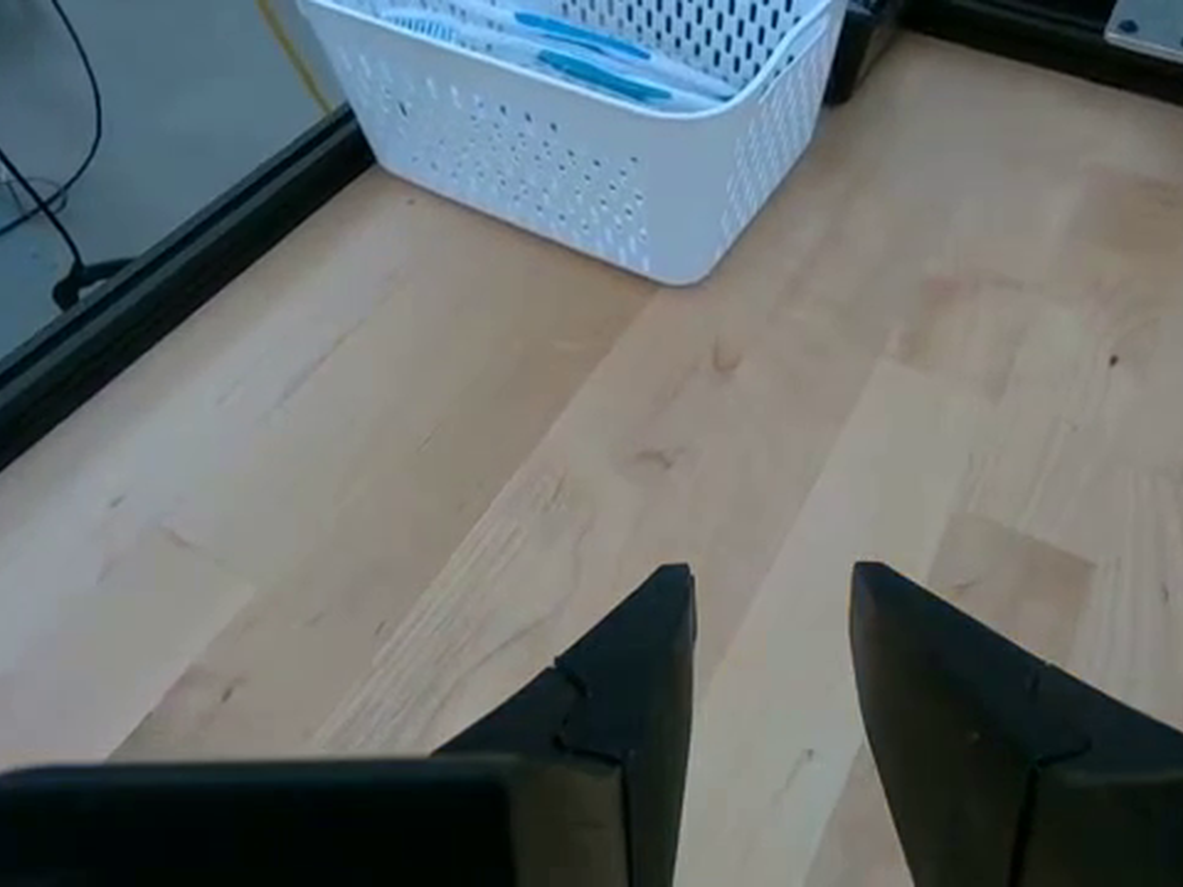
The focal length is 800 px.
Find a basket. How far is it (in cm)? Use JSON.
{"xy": [634, 183], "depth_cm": 28.1}
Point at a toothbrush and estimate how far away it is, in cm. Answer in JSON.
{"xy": [656, 65], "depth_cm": 35.5}
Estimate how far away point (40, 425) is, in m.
0.283
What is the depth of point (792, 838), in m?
0.215
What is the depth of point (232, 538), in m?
0.264
